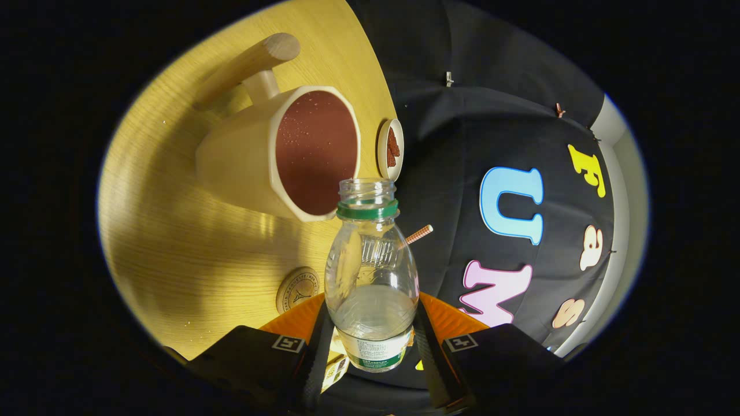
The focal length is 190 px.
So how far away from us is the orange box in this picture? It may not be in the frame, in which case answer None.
None
Is the open bottle at a shallower depth than the surface at (458, 101)? It may not be in the frame, in which case answer None.
yes
Along the viewing direction, how far away is the surface at (359, 196)?
8.9 centimetres
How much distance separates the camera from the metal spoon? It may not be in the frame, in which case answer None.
None
